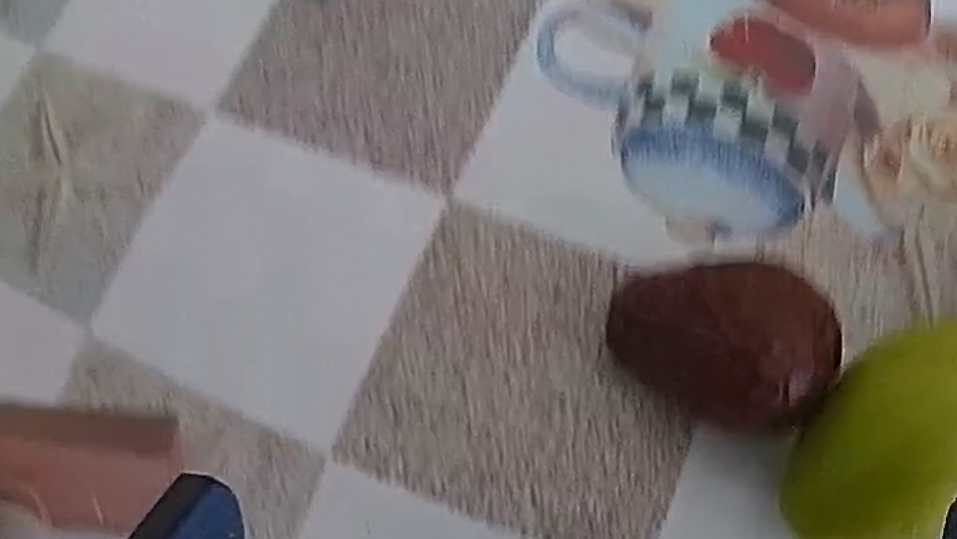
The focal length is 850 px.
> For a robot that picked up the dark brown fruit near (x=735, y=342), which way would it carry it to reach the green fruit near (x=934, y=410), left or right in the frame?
right
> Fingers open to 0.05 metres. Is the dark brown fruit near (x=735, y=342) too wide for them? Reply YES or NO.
NO
